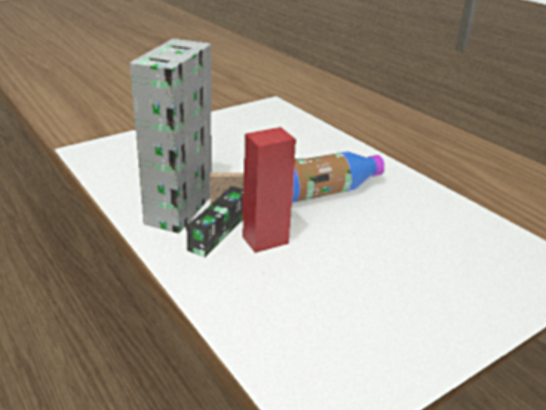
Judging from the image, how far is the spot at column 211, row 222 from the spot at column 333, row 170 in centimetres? about 19.2 centimeters
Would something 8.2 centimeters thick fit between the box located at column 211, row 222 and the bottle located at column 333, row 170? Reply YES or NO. NO
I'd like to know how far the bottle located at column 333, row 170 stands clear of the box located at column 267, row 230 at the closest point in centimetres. about 4.3 centimeters
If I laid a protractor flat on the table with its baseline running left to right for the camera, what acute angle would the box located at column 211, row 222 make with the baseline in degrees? about 64 degrees
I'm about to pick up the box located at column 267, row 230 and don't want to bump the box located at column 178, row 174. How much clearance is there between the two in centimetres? about 7.3 centimeters
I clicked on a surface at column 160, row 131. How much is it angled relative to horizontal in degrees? about 90 degrees
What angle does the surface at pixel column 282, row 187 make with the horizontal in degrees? about 90 degrees
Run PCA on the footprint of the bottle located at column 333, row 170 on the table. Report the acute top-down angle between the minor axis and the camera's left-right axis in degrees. about 63 degrees
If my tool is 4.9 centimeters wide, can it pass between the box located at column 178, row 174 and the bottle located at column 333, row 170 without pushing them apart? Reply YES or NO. YES
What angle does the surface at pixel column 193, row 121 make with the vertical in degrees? about 0 degrees
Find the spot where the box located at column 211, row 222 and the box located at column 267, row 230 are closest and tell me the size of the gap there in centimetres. about 1.7 centimeters
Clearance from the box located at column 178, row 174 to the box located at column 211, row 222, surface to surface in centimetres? about 2.7 centimeters
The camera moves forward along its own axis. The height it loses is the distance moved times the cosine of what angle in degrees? about 58 degrees
